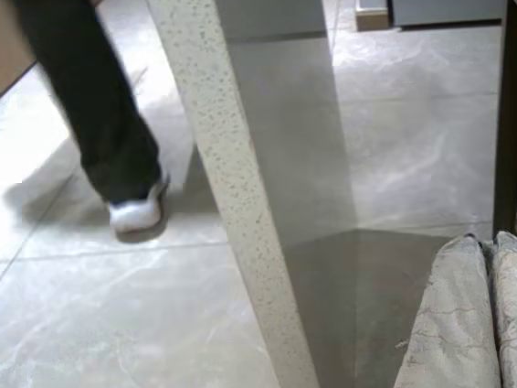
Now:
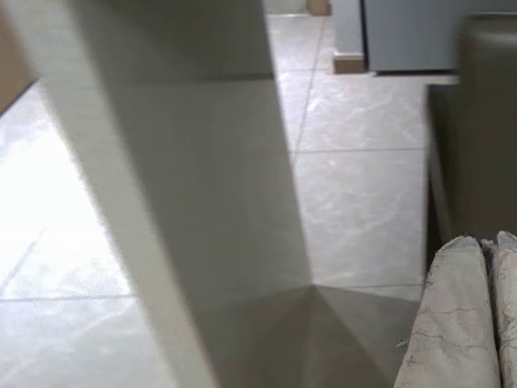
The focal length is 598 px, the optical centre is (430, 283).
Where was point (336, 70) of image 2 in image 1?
[359, 27]
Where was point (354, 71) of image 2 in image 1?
[378, 28]
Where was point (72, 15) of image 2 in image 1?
out of view
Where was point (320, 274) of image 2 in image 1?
[364, 219]
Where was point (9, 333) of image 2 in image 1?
[30, 291]
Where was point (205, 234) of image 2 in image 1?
[269, 76]
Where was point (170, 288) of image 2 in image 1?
[237, 115]
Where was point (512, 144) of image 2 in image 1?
out of view
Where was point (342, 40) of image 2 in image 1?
out of view
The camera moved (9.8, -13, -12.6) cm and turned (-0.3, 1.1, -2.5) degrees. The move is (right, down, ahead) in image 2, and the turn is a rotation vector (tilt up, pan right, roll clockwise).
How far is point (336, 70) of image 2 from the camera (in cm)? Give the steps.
In image 1: (359, 27)
Lens distortion: small
Without the rotation = (359, 27) rotated by (0.3, -1.1, 2.5) degrees = (359, 20)
Disparity in y = 20 − 70 = -50 px
Pixels from centre = 20 − 283 = -263 px
Depth = (focal length × move down − pixels from centre × move ahead) / disparity = (598 × (-13) − (-263) × (-12.6)) / (-50) = (-7774 − 3313.8) / (-50) = -11087.8 / (-50) = 221.8 cm
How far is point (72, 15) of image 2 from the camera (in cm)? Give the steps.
In image 1: out of view, so can't triangulate
Depth by eye ≈ 37.4 cm
